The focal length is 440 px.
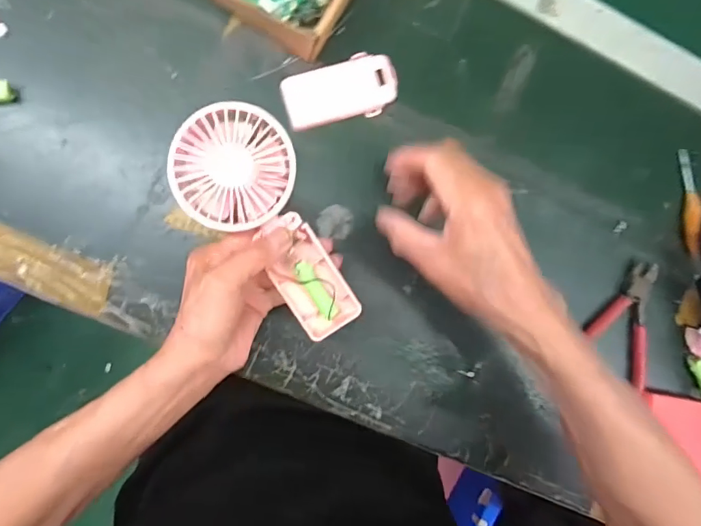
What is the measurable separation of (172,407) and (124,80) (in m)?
0.267

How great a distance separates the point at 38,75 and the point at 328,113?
0.775 ft

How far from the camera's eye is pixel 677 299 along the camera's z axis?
0.475m

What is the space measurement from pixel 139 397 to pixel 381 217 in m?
0.216

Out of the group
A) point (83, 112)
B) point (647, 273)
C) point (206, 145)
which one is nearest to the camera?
point (206, 145)

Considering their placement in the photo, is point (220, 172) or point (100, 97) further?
point (100, 97)

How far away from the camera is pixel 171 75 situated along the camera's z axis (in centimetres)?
36.0

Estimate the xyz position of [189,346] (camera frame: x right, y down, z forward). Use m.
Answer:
(-0.111, 0.057, 0.294)

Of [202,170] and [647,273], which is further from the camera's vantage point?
[647,273]

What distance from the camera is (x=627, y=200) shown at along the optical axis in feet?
1.490

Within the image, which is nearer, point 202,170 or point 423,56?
point 202,170

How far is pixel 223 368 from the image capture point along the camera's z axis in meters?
0.320

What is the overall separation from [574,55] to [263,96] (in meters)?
0.280

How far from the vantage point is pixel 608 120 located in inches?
17.24

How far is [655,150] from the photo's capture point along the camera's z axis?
453 millimetres

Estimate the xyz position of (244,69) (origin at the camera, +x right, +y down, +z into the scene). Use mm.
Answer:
(-91, -164, 370)

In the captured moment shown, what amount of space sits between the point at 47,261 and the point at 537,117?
0.448m

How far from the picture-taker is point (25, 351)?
90.5 cm

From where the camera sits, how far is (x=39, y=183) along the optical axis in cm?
33.7

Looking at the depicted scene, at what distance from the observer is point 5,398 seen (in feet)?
2.977

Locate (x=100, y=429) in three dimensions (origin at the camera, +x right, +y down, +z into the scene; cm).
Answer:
(-17.5, 11.7, 29.3)

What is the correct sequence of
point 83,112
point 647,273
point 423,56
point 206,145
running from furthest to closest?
point 647,273, point 423,56, point 83,112, point 206,145

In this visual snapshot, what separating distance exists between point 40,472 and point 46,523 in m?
0.046
